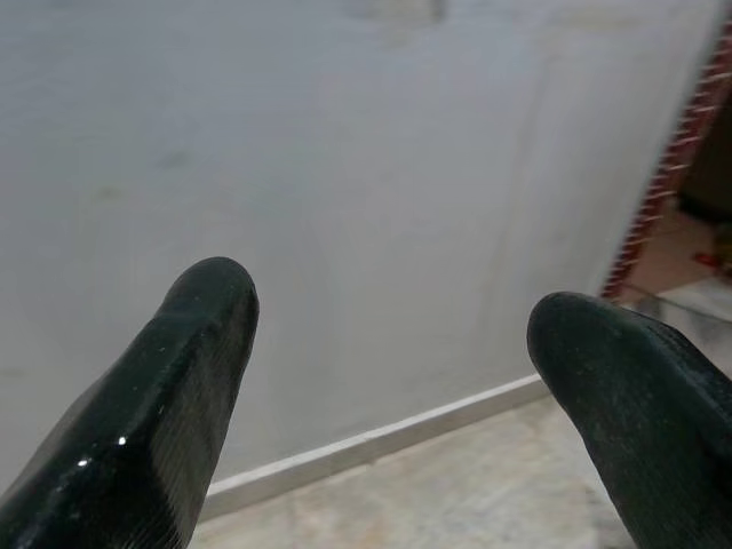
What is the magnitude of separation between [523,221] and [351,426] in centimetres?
47.2

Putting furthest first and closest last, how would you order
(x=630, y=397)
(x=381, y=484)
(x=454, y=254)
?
(x=381, y=484) > (x=454, y=254) > (x=630, y=397)

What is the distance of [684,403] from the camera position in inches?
2.47

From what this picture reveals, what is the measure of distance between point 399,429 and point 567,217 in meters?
0.499

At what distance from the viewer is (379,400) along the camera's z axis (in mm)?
844

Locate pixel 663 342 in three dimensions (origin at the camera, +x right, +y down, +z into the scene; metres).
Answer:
(0.046, 0.011, 0.073)

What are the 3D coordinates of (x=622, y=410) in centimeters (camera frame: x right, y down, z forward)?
(4.1, 2.2, 7.4)

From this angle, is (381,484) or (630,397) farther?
(381,484)

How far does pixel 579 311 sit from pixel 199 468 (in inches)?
2.93

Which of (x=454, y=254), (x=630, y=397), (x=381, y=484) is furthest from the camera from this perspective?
(x=381, y=484)

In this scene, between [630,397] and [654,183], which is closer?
[630,397]

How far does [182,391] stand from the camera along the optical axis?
63mm

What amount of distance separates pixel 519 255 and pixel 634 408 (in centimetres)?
75.3

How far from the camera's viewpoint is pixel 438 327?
799 millimetres

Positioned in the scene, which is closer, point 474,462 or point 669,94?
point 669,94

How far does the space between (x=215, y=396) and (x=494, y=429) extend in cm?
102.1

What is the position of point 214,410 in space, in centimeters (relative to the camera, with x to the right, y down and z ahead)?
(-2.5, 2.3, 7.6)

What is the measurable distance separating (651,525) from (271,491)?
0.891 metres

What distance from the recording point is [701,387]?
63 millimetres

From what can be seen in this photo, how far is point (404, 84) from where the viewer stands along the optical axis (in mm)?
524

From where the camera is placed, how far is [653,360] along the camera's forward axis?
0.230ft

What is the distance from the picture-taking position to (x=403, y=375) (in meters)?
0.830

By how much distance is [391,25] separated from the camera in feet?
1.586
